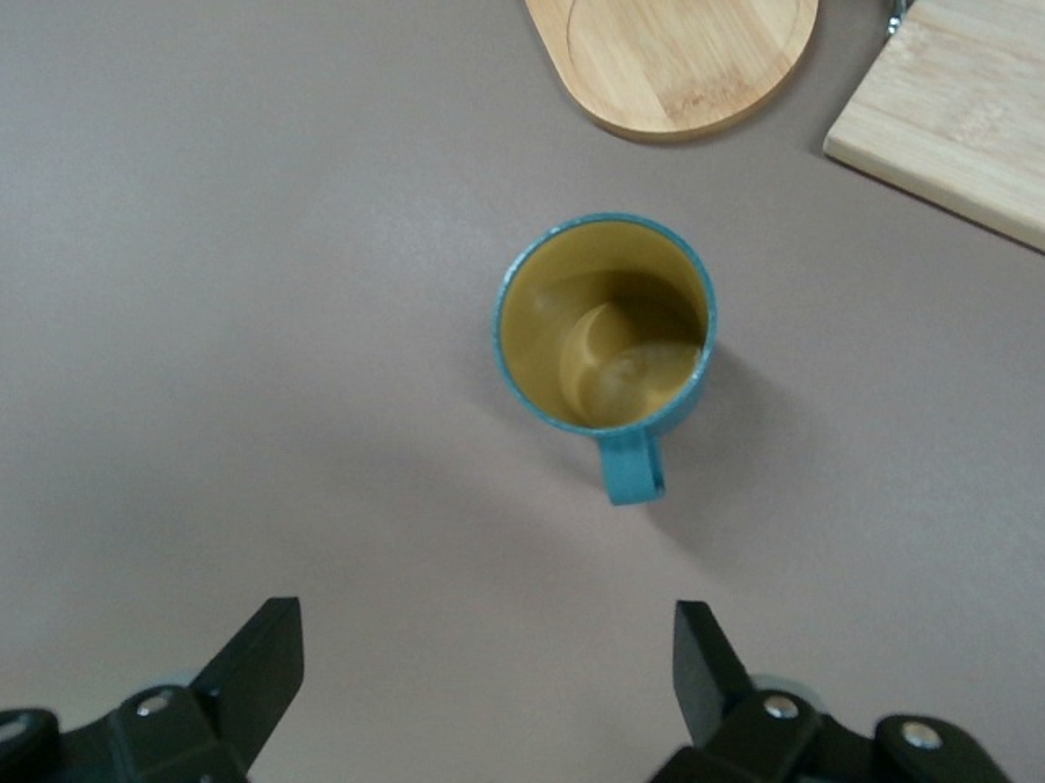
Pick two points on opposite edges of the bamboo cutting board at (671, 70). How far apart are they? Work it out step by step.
Real size ≈ 12.3 cm
Edge pixels: (555, 70), (792, 70)
Size in pixels = 792 - 555 = 237 px
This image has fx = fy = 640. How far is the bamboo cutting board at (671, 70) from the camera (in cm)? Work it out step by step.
Depth = focal length · real size / size in pixels = 640 · 12.3 / 237 = 33.2 cm
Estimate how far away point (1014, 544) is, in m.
0.27
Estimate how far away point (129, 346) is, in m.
0.41
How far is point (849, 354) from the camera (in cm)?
29.4
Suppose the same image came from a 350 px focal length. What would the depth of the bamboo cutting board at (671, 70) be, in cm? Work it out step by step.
Depth = focal length · real size / size in pixels = 350 · 12.3 / 237 = 18.2 cm
